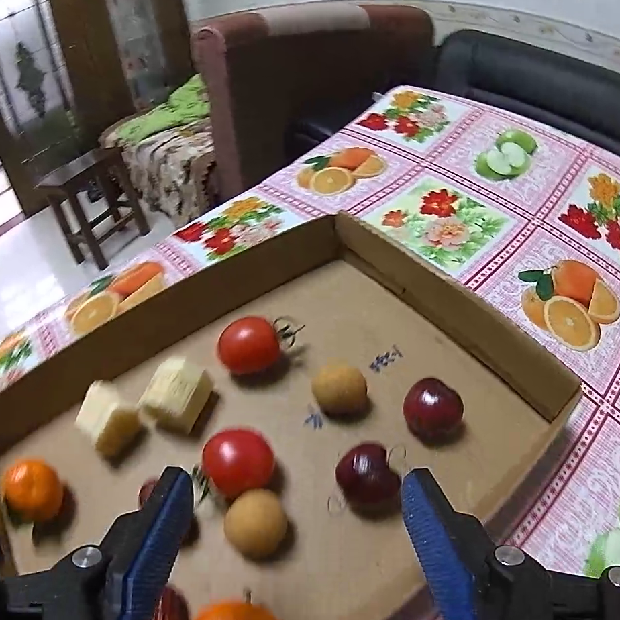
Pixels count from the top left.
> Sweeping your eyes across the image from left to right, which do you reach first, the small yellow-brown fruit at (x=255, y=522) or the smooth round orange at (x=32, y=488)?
the smooth round orange
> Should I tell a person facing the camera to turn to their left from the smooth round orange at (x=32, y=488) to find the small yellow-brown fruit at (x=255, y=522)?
yes
